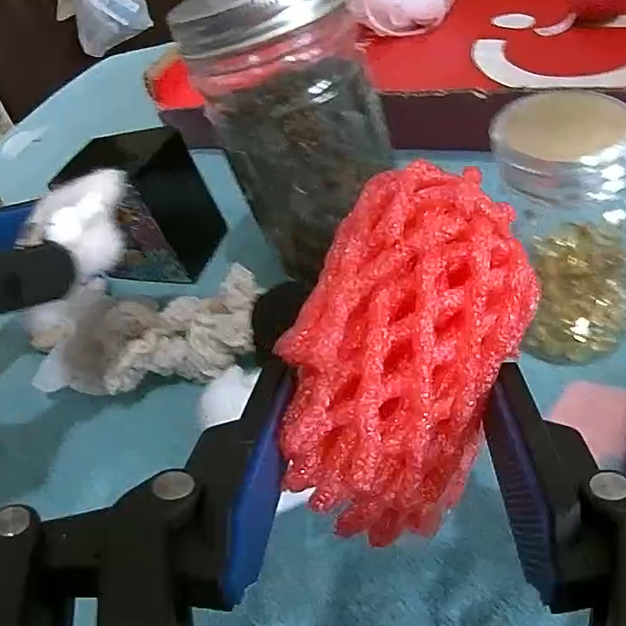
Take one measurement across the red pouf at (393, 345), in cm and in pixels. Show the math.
True size ≈ 4.0 cm
Opposite edges: (302, 309), (491, 385)
Size in the image = sqrt((491 - 302)^2 + (385 - 309)^2) = 204 px
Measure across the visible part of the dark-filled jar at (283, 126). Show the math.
True size ≈ 5.2 cm
Opposite edges: (226, 151), (374, 89)
Size in the image = sqrt((374 - 226)^2 + (151 - 89)^2) = 160 px
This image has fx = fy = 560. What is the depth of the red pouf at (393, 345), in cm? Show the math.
Depth = focal length * true size / size in the image = 560 * 4.0 / 204 = 11.0 cm
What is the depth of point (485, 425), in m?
0.104
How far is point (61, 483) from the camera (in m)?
0.184
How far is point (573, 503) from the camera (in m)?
0.073
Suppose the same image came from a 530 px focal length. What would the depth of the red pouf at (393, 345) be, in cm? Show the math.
Depth = focal length * true size / size in the image = 530 * 4.0 / 204 = 10.4 cm
